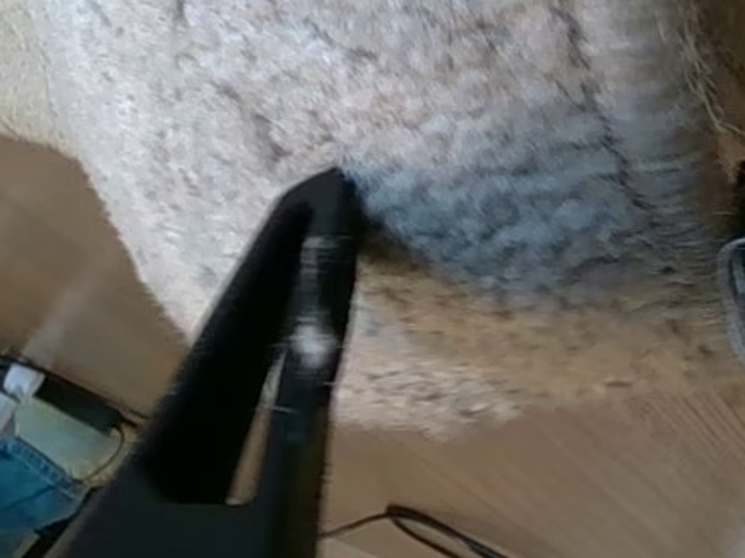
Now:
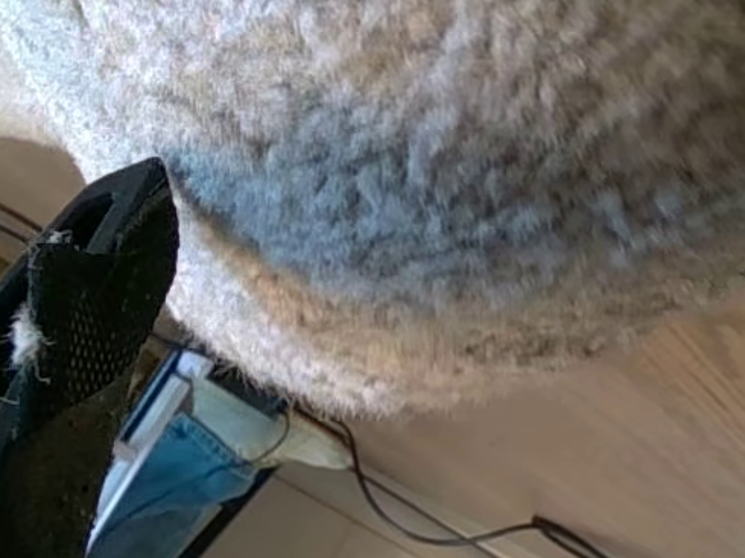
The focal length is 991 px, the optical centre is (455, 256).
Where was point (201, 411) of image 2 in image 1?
[26, 430]
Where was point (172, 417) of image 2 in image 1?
out of view
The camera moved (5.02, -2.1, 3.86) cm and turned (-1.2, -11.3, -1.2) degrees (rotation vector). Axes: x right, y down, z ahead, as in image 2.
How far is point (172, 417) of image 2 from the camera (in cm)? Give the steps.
Match in image 1: out of view, so can't triangulate
Depth ≈ 146.2 cm
